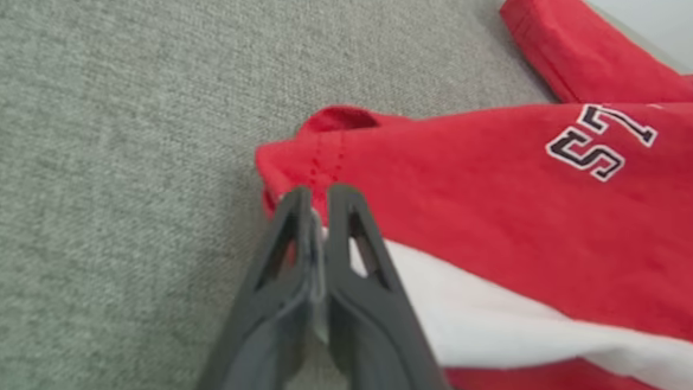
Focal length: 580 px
Seen from the camera, which is farther off, the garment at pixel (679, 234) or point (167, 330)?
Answer: The garment at pixel (679, 234) sits farther back.
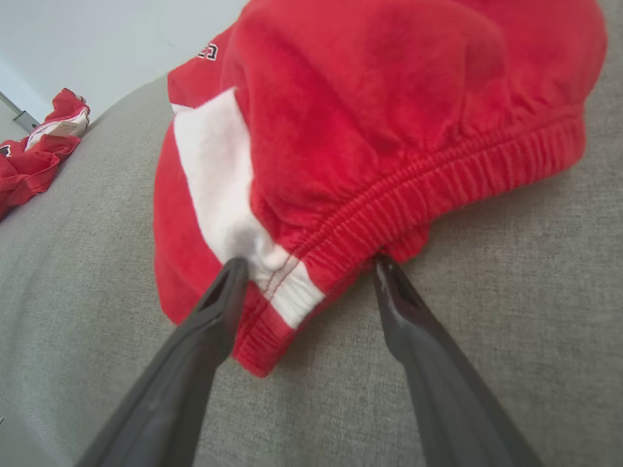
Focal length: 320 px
Seen from the camera, which is farther off, the shorts at pixel (373, 97) or point (149, 300)?
Answer: Point (149, 300) sits farther back.
